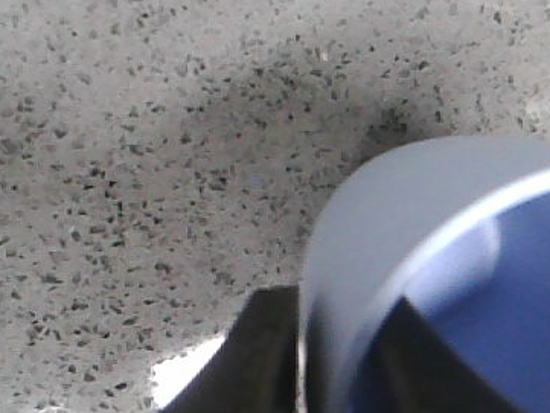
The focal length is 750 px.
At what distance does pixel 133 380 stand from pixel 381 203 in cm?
9.2

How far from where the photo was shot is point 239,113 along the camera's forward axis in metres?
0.193

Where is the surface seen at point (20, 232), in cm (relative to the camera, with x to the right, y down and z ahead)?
(-6.1, 0.6, 18.6)

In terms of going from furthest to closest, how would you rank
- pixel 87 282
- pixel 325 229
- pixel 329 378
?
1. pixel 87 282
2. pixel 325 229
3. pixel 329 378

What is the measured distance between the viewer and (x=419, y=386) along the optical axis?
8.7 centimetres

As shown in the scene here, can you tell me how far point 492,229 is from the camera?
0.653ft

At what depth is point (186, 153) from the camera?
7.55 inches

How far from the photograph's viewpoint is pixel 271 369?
3.66 inches

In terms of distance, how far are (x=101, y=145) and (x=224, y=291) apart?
0.048 m

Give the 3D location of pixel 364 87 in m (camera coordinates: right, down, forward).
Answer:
(0.024, -0.032, 0.199)

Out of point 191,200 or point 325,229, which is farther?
point 191,200

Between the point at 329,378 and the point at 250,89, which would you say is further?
the point at 250,89

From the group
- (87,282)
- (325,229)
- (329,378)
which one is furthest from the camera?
(87,282)

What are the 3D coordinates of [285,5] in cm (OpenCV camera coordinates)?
(0.3, -5.3, 19.4)

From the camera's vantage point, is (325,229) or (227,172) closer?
(325,229)

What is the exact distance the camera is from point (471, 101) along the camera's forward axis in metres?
0.204

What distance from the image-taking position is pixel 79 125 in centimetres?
18.7

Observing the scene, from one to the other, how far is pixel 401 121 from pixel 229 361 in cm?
12.0

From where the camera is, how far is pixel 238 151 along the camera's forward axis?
0.194 m

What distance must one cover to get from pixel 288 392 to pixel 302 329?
27mm

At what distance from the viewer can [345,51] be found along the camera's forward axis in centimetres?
19.7

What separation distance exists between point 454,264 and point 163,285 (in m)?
0.077

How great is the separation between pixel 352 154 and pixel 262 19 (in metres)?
0.043
